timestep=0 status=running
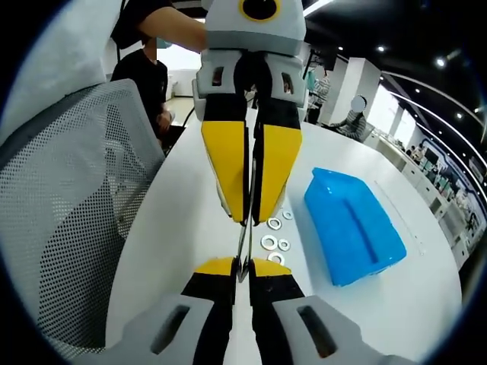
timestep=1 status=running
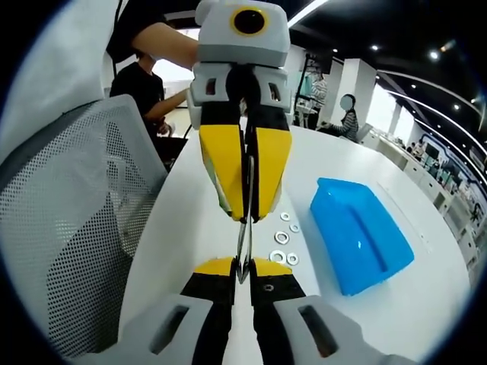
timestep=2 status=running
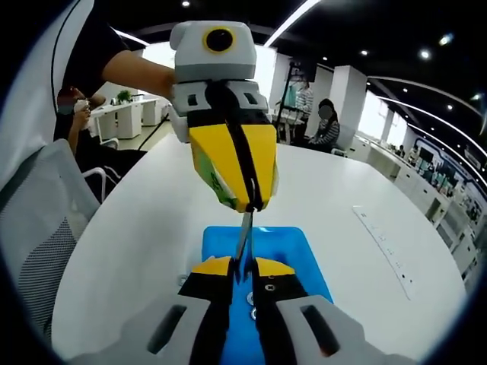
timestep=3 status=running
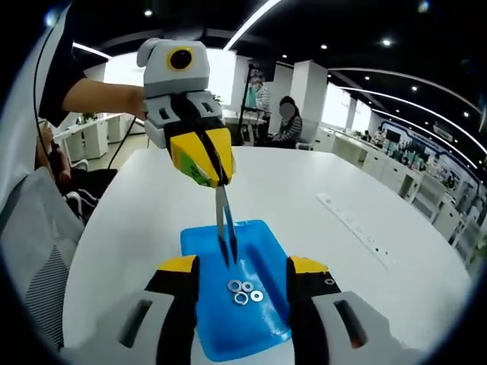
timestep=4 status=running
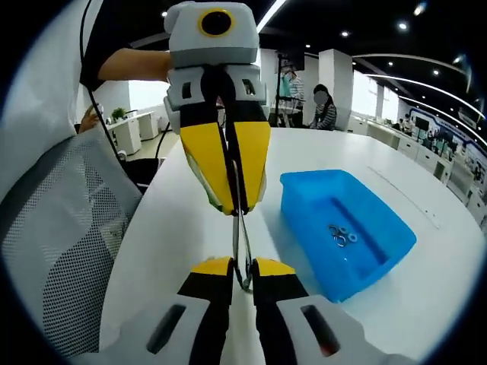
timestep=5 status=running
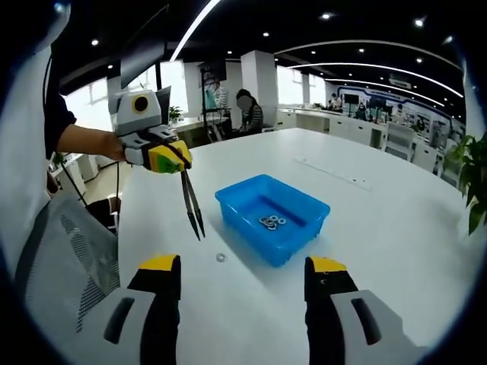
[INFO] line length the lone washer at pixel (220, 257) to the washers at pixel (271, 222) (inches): 4
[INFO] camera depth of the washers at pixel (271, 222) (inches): 11
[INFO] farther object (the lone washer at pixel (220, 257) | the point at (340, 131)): point at (340, 131)
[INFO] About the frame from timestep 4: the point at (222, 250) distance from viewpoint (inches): 7
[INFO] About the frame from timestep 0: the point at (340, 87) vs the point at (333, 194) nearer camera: point at (333, 194)
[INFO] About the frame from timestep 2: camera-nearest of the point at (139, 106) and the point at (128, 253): point at (128, 253)
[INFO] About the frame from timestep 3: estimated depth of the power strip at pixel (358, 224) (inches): 13
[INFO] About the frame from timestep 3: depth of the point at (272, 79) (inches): 58
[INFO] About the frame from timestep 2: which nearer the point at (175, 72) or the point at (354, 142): point at (175, 72)
